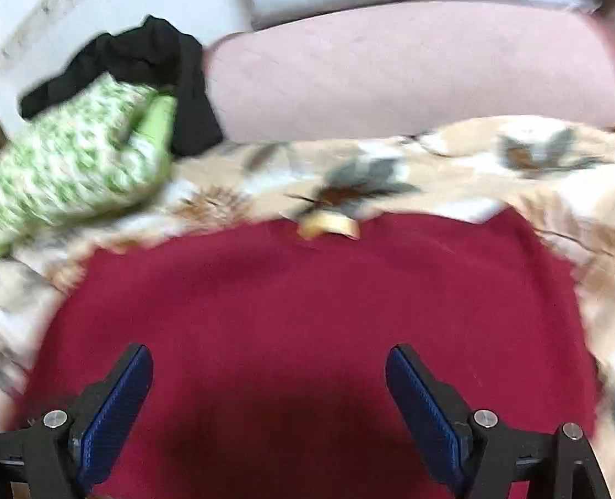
* **pink bolster in frame:** Yep
* **point (478, 327) z distance from camera:** 0.192 m
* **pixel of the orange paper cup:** Not in view
* **black garment (x, y):** (146, 70)
* **the green checked pillow range from camera:** 0.372 m
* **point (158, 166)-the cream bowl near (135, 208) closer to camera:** Not visible
